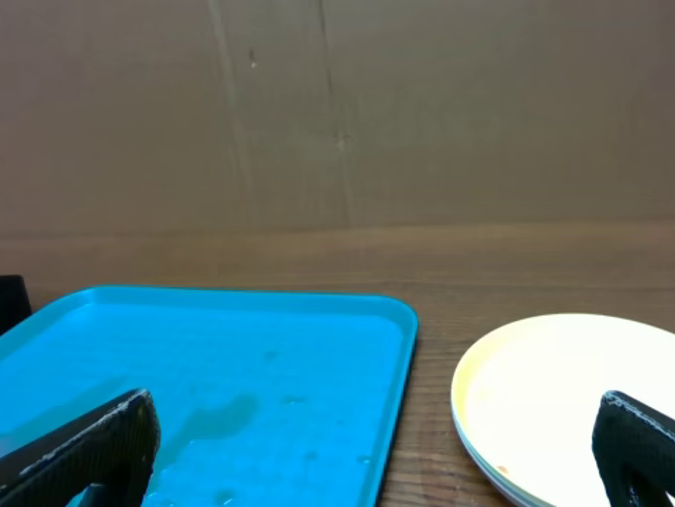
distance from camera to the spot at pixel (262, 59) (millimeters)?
Roughly 584 millimeters.
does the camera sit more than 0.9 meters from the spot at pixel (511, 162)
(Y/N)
N
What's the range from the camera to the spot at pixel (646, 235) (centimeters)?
The spot at pixel (646, 235) sits about 50.3 centimeters away.
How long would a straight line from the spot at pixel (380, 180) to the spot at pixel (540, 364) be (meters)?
Roughly 0.344 meters in a straight line.
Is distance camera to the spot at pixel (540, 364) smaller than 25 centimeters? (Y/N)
N
